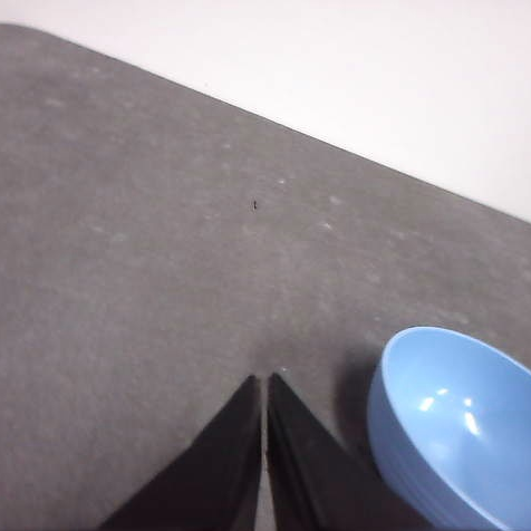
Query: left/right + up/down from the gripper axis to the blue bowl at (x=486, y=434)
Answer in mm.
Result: 133mm right, 131mm down.
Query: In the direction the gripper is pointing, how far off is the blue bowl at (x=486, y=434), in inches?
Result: 5.8in.
